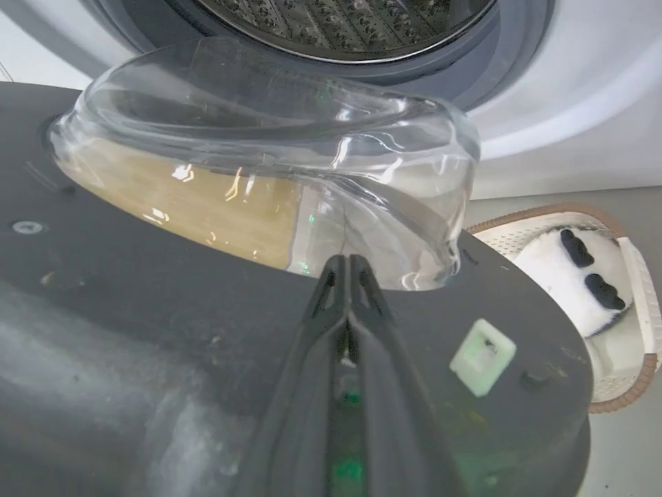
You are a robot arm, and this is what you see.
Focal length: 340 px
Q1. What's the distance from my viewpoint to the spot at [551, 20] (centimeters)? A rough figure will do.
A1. 20 cm.

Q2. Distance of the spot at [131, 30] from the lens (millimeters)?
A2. 278 mm.

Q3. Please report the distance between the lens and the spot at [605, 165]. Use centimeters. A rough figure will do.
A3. 36 cm.

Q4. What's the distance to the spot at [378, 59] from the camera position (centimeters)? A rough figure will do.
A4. 40 cm.

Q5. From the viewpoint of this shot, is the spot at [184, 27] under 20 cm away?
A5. Nope.

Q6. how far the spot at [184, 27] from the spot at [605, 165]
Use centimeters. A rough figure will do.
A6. 46 cm.

